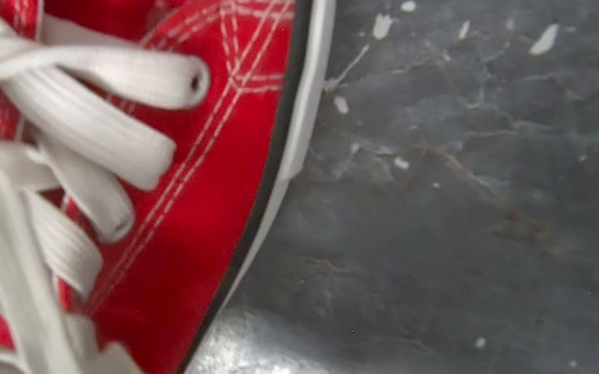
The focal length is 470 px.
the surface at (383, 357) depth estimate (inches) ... 5
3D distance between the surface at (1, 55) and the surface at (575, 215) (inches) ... 5
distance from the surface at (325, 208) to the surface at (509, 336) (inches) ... 2
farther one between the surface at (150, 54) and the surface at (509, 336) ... surface at (509, 336)
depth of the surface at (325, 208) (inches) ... 5
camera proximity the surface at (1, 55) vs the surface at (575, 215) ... surface at (1, 55)
